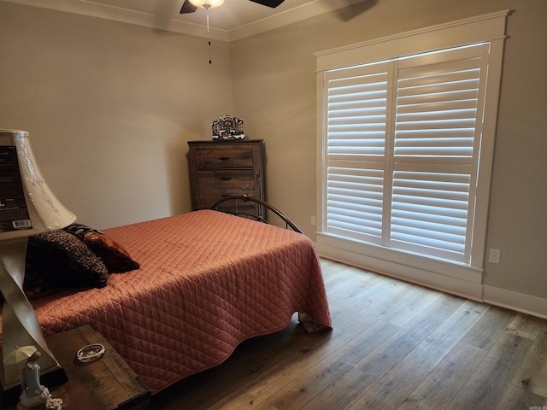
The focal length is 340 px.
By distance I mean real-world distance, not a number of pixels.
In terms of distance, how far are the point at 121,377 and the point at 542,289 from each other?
2780mm

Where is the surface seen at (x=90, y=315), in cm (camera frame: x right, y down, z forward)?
(-78, 47, 146)

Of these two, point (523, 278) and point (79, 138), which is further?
point (79, 138)

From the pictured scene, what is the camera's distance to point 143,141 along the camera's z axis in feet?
12.4

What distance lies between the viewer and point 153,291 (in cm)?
163

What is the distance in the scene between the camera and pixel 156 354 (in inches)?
65.1

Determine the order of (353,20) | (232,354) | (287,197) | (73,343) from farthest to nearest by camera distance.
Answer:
(287,197)
(353,20)
(232,354)
(73,343)

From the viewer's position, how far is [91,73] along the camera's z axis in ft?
11.0

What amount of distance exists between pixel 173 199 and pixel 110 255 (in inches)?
93.0

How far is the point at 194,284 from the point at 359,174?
215cm

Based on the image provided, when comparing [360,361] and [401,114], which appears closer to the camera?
[360,361]

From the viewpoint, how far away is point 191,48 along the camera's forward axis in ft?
13.2

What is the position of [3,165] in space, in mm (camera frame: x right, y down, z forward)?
(-712, -105, 905)

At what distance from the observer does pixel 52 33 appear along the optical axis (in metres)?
3.10

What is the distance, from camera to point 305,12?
350cm

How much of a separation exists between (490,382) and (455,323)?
602 mm

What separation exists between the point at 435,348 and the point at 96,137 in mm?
3467

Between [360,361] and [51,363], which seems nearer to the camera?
[51,363]

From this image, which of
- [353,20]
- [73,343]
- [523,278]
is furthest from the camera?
[353,20]

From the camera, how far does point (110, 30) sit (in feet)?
11.2

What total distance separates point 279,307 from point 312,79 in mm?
2460

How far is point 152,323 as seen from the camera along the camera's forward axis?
1.63 meters

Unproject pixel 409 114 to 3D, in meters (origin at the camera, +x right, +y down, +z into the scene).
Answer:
(1.16, -0.77, 2.92)
